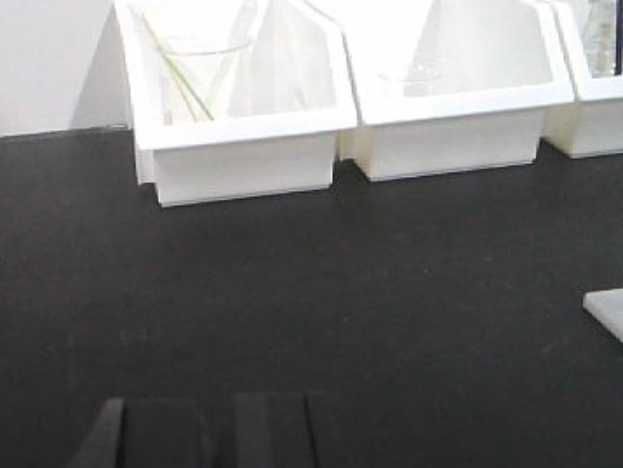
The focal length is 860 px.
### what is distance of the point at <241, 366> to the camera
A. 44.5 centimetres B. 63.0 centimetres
A. 44.5 centimetres

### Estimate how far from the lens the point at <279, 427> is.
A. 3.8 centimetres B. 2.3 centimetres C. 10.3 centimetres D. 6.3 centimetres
C. 10.3 centimetres

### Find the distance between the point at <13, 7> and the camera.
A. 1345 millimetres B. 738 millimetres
B. 738 millimetres

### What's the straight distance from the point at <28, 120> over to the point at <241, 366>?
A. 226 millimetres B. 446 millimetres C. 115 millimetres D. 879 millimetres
B. 446 millimetres

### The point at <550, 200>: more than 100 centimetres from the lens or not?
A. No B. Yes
A. No

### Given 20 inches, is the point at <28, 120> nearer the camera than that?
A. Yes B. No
B. No

